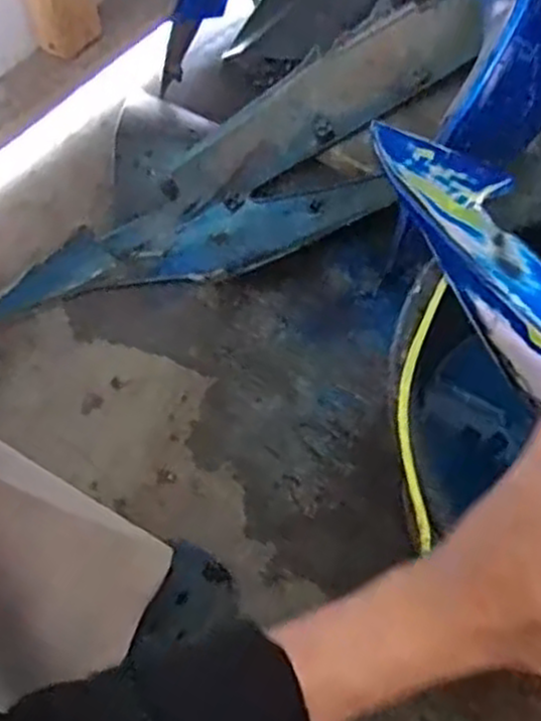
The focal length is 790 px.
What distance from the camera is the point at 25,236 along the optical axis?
33.54 inches

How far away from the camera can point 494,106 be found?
0.707 meters

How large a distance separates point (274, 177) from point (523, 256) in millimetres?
455

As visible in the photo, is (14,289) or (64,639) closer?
(64,639)

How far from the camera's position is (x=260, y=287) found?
847 millimetres

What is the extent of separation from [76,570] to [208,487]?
24.1cm

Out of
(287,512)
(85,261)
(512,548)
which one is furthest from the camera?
(85,261)

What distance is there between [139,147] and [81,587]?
0.512 m

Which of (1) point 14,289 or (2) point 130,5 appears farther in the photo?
(2) point 130,5

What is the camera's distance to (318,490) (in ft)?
2.468

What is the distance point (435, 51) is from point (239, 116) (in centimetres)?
26.0

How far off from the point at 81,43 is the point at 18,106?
9.8 centimetres

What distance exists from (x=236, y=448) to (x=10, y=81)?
0.456 m

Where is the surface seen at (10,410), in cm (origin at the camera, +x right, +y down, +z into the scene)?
(-24.8, 4.6, 77.1)

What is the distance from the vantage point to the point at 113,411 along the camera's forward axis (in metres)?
0.784

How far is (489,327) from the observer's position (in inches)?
19.90

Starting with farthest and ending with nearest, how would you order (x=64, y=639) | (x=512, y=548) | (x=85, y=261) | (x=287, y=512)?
1. (x=85, y=261)
2. (x=287, y=512)
3. (x=64, y=639)
4. (x=512, y=548)

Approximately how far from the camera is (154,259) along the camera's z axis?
2.758ft

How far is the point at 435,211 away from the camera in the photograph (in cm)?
54.0

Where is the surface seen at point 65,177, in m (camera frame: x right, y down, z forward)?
(-0.251, -0.226, 0.964)

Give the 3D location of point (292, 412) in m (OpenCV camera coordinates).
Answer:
(0.022, 0.051, 0.786)

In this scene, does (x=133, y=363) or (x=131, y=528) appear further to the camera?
(x=133, y=363)

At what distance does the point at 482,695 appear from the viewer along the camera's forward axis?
0.682 metres
